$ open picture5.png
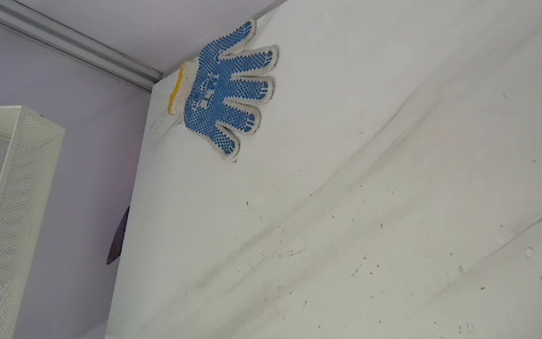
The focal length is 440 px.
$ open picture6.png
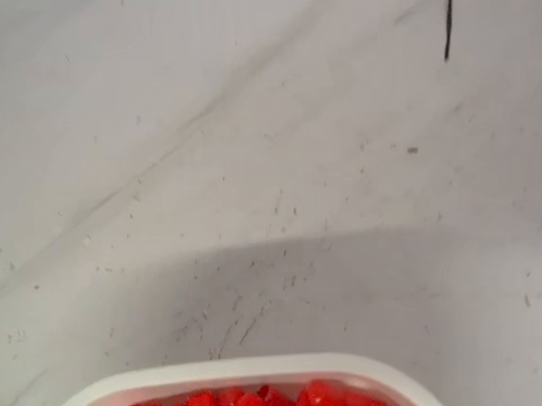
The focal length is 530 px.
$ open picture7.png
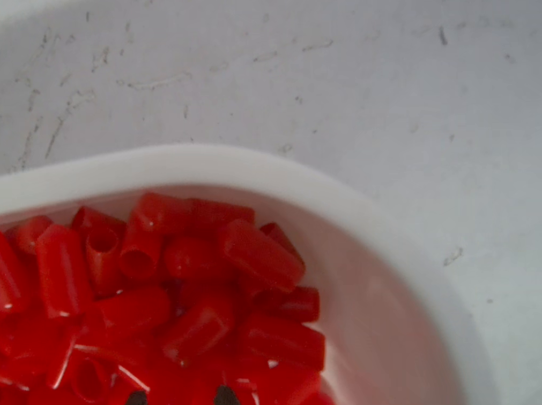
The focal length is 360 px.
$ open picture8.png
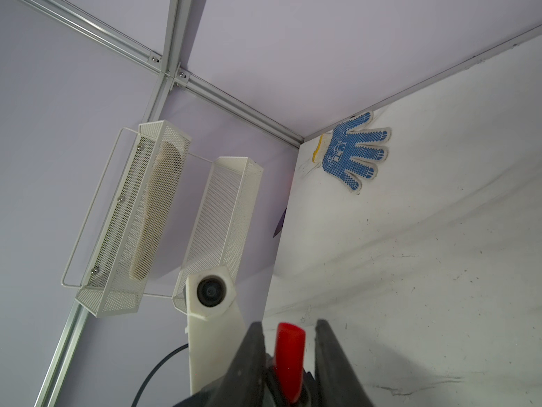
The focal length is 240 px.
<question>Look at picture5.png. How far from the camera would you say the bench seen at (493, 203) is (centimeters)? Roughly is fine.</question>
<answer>That's 27 cm.</answer>
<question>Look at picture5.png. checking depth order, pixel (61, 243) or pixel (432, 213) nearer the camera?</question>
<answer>Looks like pixel (432, 213).</answer>
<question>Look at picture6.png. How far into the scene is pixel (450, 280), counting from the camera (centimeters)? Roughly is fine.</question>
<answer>23 cm from the camera.</answer>
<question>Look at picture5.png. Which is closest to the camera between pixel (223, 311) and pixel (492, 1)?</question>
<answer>The nearer one is pixel (492, 1).</answer>
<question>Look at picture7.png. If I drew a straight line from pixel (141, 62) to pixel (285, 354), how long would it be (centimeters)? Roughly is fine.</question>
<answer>About 10 cm, straight-line.</answer>
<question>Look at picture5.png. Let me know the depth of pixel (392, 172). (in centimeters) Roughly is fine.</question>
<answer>The depth is 33 cm.</answer>
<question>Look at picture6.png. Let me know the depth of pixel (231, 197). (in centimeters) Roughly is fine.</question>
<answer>26 cm, roughly.</answer>
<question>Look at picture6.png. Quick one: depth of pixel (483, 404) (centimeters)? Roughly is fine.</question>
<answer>Approximately 22 cm.</answer>
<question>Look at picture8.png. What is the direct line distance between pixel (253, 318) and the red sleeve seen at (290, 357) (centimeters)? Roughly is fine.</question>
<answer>roughly 65 cm</answer>
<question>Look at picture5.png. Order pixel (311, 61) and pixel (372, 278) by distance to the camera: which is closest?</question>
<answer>Pixel (372, 278) is nearer.</answer>
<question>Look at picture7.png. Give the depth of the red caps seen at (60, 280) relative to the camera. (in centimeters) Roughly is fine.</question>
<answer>Maybe 9 cm.</answer>
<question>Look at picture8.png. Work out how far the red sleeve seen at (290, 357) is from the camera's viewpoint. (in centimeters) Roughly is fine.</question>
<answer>Close to 9 cm.</answer>
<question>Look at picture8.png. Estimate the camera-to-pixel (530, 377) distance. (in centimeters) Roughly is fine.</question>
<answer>I'd say 20 cm.</answer>
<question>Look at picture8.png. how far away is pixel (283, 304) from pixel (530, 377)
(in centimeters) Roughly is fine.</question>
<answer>About 43 cm.</answer>
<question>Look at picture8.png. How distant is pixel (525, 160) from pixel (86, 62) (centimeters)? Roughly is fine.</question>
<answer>That's roughly 78 cm.</answer>
